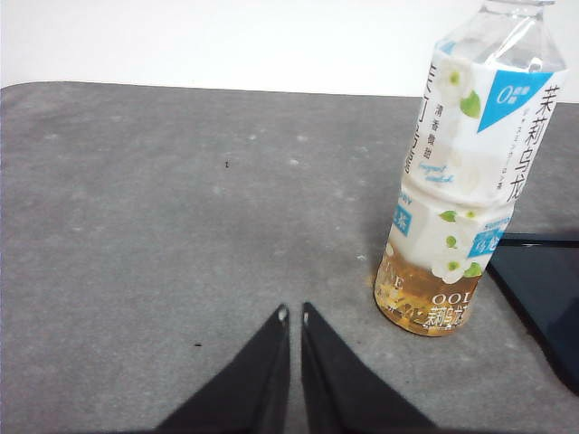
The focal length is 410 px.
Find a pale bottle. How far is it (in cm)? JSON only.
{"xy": [469, 172], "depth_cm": 19.2}
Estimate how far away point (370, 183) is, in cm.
44.8
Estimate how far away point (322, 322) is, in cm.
10.6
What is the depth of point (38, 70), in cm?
65.1
